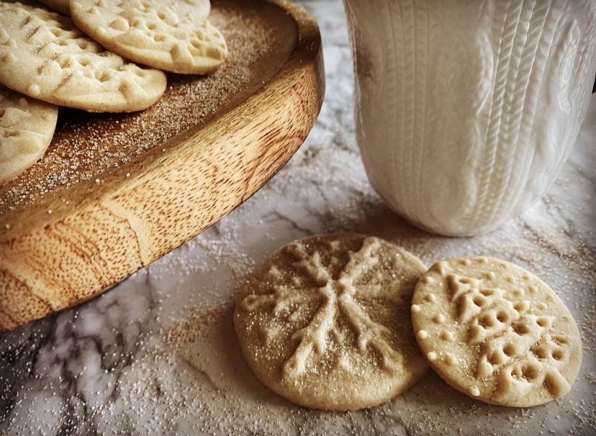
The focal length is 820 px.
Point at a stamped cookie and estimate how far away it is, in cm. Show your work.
Position in the image: (332, 321)
Endpoints: (234, 318), (411, 325)
Span in pixels = √((411 − 234)² + (325 − 318)²) = 177 px
Real span ≈ 6.0 cm
Distance from the camera = focal length × real span / span in pixels = 820 × 6.0 / 177 = 27.8 cm
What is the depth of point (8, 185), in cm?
23.9
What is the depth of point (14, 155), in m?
0.239
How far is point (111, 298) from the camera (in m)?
0.309
